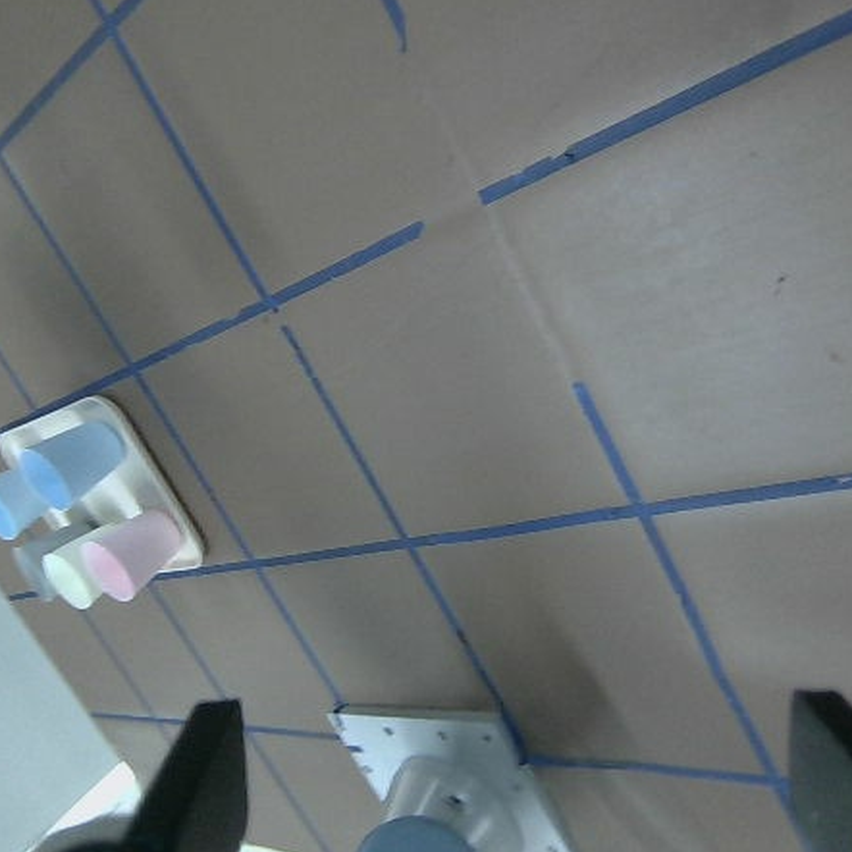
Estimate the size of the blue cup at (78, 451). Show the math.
Physical size ≈ 9.7 cm
Edges: (34, 489), (108, 427)
Size in pixels = √((108 − 34)² + (489 − 427)²) = 97 px
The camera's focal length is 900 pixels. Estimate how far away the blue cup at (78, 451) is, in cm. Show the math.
Distance = focal length × physical size / size in pixels = 900 × 9.7 / 97 = 90.0 cm
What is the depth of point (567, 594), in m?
0.705
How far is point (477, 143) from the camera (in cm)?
55.5
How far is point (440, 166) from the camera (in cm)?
57.9
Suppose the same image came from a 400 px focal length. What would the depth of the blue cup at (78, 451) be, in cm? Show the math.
Distance = focal length × physical size / size in pixels = 400 × 9.7 / 97 = 40.0 cm
